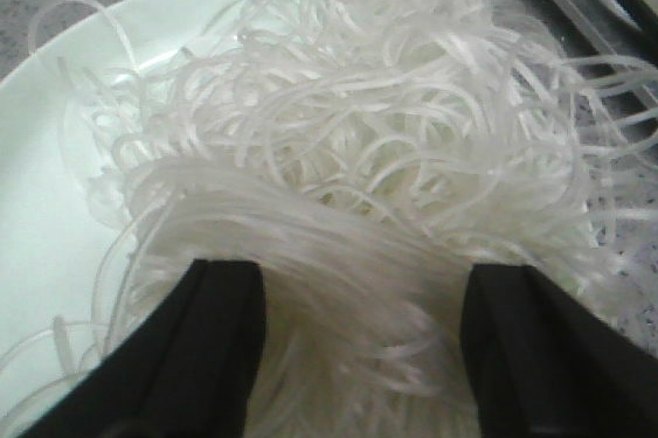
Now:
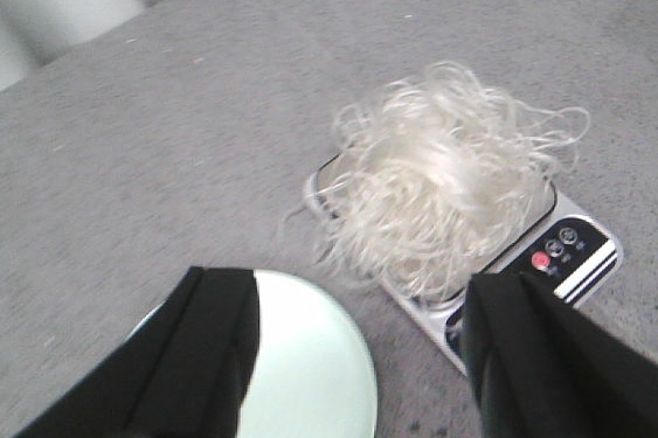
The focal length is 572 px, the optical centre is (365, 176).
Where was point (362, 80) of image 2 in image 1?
out of view
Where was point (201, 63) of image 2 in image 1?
out of view
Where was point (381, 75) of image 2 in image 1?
out of view
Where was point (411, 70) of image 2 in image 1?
out of view
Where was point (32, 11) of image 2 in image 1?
out of view
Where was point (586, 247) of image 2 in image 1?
out of view
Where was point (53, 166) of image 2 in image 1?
out of view
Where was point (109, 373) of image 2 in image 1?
on the gripper
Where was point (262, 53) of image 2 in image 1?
out of view
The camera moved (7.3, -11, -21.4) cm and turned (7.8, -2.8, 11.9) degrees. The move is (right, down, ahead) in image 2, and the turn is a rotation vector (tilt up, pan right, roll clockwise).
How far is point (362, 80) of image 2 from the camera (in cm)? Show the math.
Same point in image 1: out of view, so can't triangulate
Depth: about 53.1 cm
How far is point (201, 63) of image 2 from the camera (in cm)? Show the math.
Same point in image 1: out of view, so can't triangulate
Depth: about 55.6 cm
